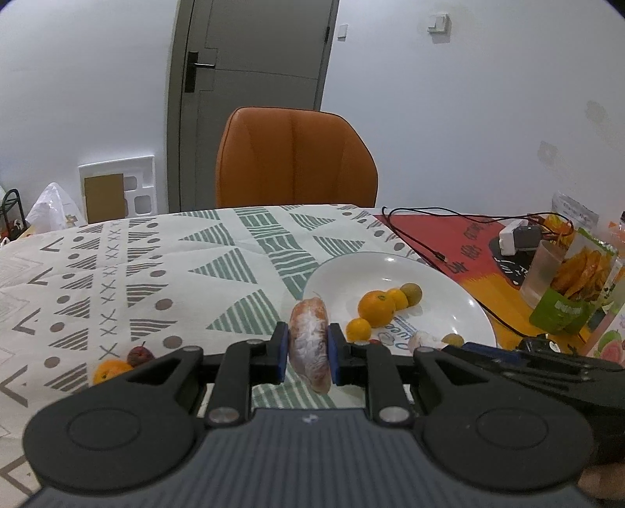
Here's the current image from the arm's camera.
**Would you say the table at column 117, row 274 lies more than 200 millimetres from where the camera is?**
Yes

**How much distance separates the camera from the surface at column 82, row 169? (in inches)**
Approx. 45.1 inches

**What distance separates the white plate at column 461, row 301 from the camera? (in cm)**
Approx. 30.5 centimetres

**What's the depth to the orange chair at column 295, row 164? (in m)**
Approx. 0.767 metres

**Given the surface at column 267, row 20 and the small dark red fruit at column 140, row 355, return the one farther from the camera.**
The surface at column 267, row 20

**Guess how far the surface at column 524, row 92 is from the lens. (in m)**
Approx. 0.550 metres

